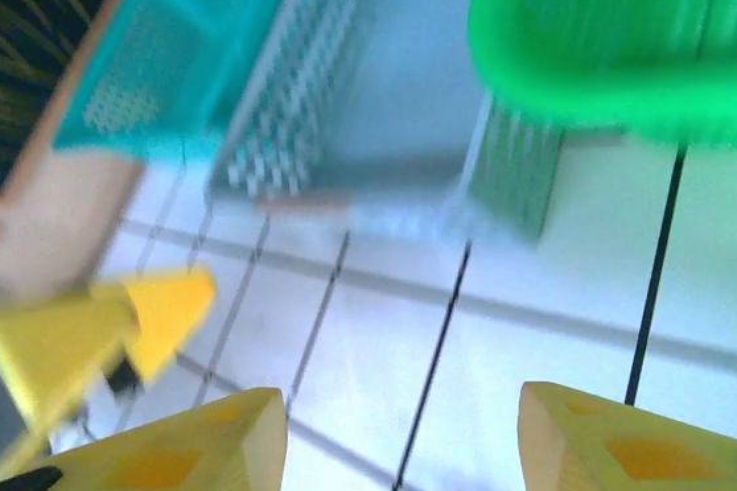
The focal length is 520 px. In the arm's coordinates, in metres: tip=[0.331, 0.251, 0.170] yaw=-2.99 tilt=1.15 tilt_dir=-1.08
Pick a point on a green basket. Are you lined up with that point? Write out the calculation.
Green basket: pixel (645, 16)
Going straight down, the gripper lands at: (648, 483)
Error right in the image ~ 0.061 m
Error up in the image ~ 0.212 m
Image right, in the arm's axes = (cos(yaw), sin(yaw)) = (cos(-2.99), sin(-2.99)) = (-0.989, -0.151)
Image up, in the arm's axes = (-sin(yaw), cos(yaw)) = (0.151, -0.989)
Move = error right * image right + error up * image up = 0.061 * (-0.989, -0.151) + 0.212 * (0.151, -0.989) = (-0.028, -0.219) m
Goal = tip + move = (0.331, 0.251) + (-0.028, -0.219) = (0.303, 0.032) m
Length of the move = sqrt((-0.028)**2 + (-0.219)**2) = 0.221 m
Lined up (within 0.02 m)? 0.221 >= 0.02, so no
